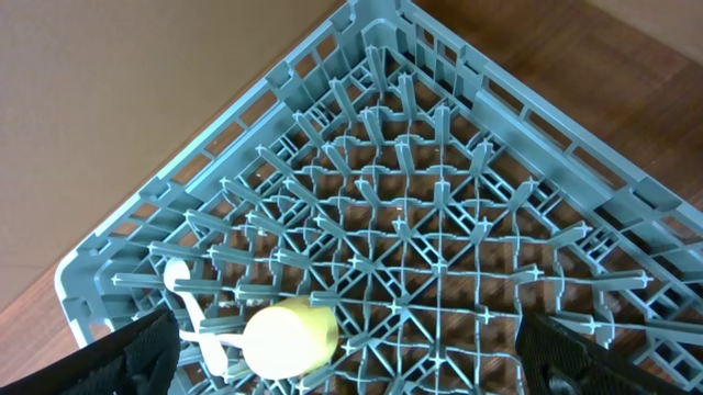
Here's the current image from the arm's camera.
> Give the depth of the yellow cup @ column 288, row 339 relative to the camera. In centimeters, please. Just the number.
29.2
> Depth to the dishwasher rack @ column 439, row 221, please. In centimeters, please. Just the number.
38.5
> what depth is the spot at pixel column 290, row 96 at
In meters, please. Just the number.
0.425
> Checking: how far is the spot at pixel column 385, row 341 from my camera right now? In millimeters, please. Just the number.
367
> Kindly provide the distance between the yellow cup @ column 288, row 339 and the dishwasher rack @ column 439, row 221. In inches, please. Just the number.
7.8
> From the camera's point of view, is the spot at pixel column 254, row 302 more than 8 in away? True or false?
true
